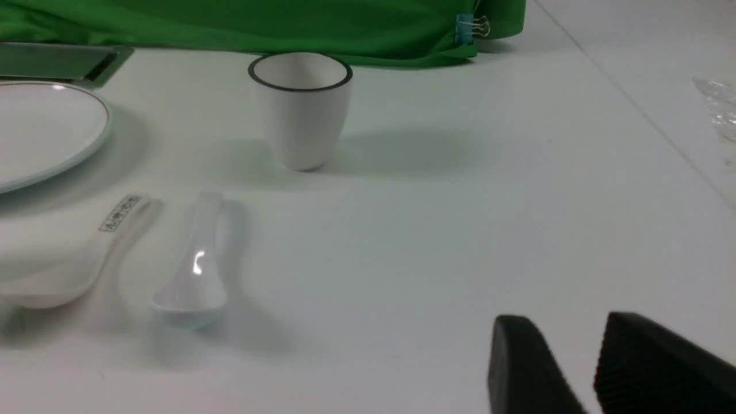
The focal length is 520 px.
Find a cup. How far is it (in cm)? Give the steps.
Pixel: (302, 130)
Opposite edges: (300, 52), (300, 170)
Size in pixels = 170 - 52 = 118 px
Actual size ≈ 9.4 cm
Depth = focal length * actual size / size in pixels = 520 * 9.4 / 118 = 41.4 cm
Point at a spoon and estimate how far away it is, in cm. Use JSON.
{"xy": [47, 289], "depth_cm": 29.8}
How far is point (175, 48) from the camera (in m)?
0.612
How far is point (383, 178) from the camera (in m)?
0.429
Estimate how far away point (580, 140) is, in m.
0.507
